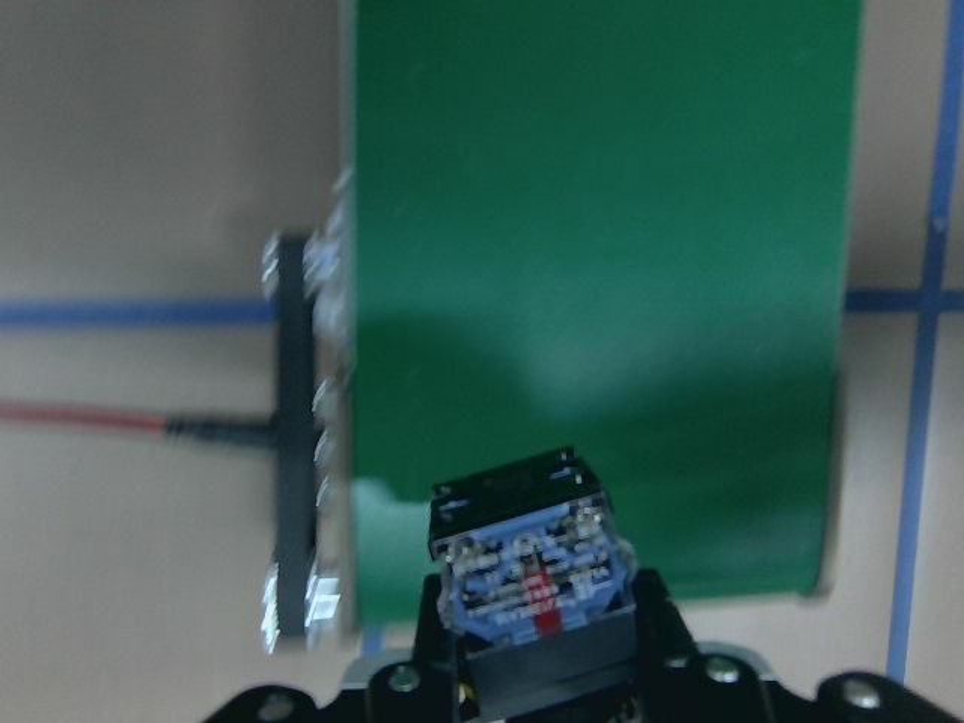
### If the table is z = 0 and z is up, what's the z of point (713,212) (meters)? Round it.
It's 0.07m up.

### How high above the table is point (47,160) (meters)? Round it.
It's 0.00m up.

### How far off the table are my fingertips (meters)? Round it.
The tips are 0.12m up.

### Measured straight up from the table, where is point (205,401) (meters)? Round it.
Its height is 0.00m.

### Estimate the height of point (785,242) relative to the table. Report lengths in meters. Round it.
It's 0.07m up.

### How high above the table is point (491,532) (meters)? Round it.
It's 0.14m up.

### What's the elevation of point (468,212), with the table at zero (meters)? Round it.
It's 0.07m up.

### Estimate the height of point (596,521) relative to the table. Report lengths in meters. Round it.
It's 0.15m up.

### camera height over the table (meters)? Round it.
It's 0.27m up.

